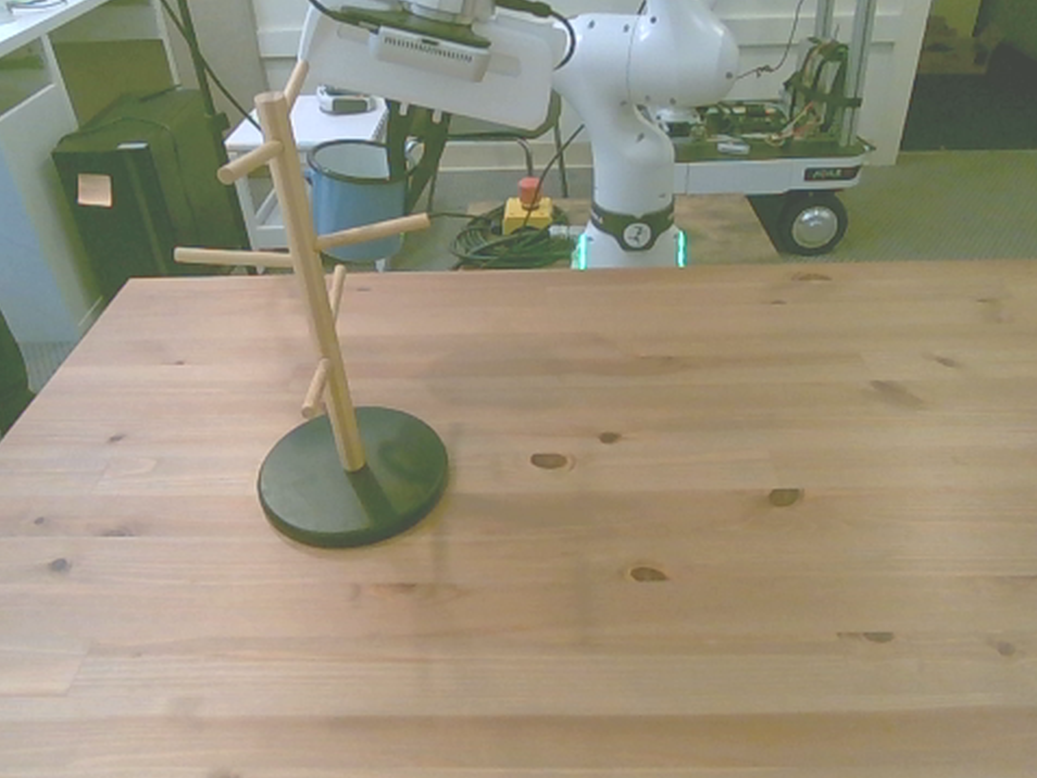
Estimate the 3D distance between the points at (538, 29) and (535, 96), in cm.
5.1
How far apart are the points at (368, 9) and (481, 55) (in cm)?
9.1
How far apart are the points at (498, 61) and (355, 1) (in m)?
0.117
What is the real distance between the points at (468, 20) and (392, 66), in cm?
6.9
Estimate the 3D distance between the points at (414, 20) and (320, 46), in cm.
7.8
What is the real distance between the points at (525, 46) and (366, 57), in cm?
12.4
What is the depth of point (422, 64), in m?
0.655
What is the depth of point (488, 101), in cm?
67.0
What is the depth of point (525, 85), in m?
0.664
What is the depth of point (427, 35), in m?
0.646
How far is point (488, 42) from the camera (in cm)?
64.7
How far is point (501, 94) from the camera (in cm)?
66.7
